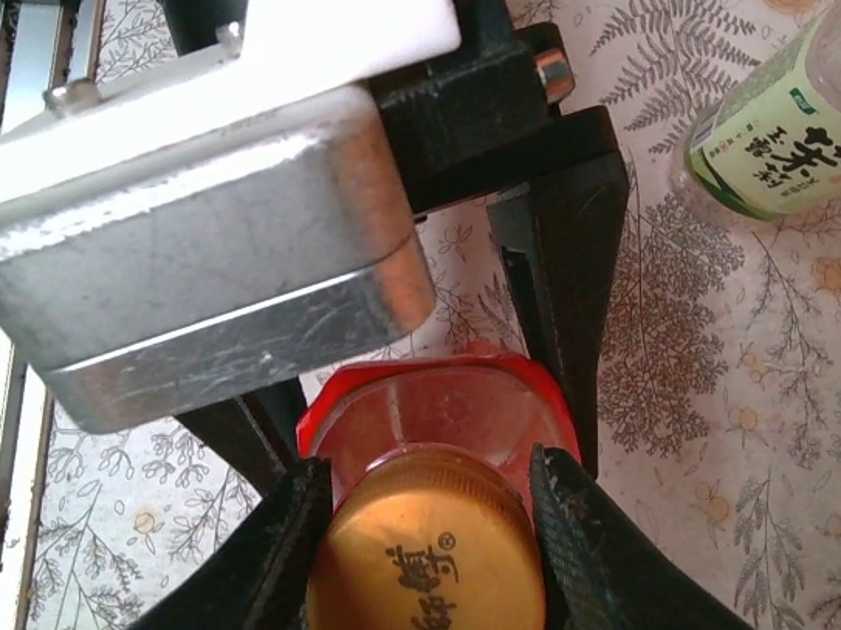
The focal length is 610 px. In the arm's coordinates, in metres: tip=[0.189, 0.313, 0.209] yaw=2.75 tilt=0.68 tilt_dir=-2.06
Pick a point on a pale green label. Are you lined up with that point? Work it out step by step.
Pale green label: at (773, 150)
Spot straight below the gripper: (428, 483)
Gap right in the picture: about 0.151 m
Gap up in the picture: about 0.111 m
Picture right, in the arm's axes = (cos(yaw), sin(yaw)) = (cos(2.75), sin(2.75)) = (-0.924, 0.382)
Picture up, in the arm's axes = (-sin(yaw), cos(yaw)) = (-0.382, -0.924)
Move = gap right * picture right + gap up * picture up = 0.151 * (-0.924, 0.382) + 0.111 * (-0.382, -0.924) = (-0.182, -0.045) m
Goal = tip + move = (0.189, 0.313) + (-0.182, -0.045) = (0.007, 0.268) m
Length of the move = sqrt((-0.182)^2 + (-0.045)^2) = 0.187 m
Lined up (within 0.02 m)? 0.187 >= 0.02, so no
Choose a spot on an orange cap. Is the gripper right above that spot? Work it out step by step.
Orange cap: at (429, 558)
Spot straight below the gripper: (428, 483)
Gap right in the picture: about -0.002 m
Gap up in the picture: about -0.007 m
Picture right, in the arm's axes = (cos(yaw), sin(yaw)) = (cos(2.75), sin(2.75)) = (-0.924, 0.382)
Picture up, in the arm's axes = (-sin(yaw), cos(yaw)) = (-0.382, -0.924)
Move = gap right * picture right + gap up * picture up = -0.002 * (-0.924, 0.382) + (-0.007) * (-0.382, -0.924) = (0.005, 0.006) m
Goal = tip + move = (0.189, 0.313) + (0.005, 0.006) = (0.194, 0.319) m
Length of the move = sqrt(0.005^2 + 0.006^2) = 0.008 m
Lined up (within 0.02 m)? 0.008 < 0.02, so yes
